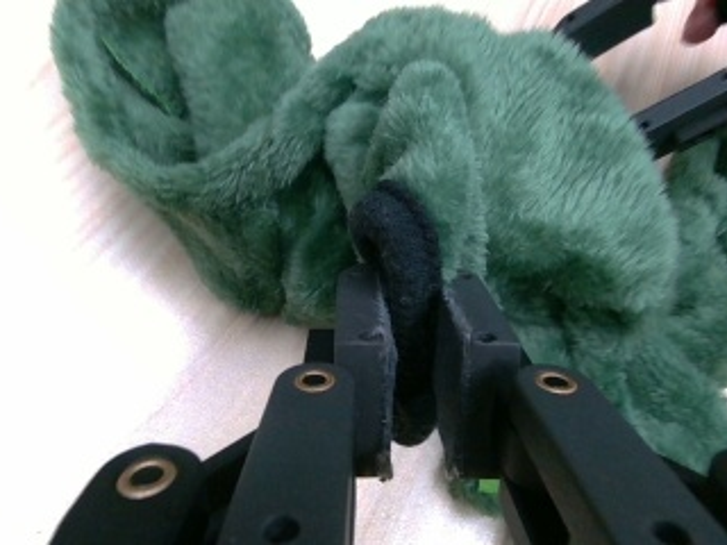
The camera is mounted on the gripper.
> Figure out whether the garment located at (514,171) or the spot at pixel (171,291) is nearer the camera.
the garment located at (514,171)
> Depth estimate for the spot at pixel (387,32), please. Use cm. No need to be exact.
11 centimetres
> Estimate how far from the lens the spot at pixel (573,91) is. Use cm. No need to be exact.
11 centimetres
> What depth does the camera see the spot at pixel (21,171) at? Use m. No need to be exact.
0.16 metres
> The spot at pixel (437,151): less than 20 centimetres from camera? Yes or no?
yes
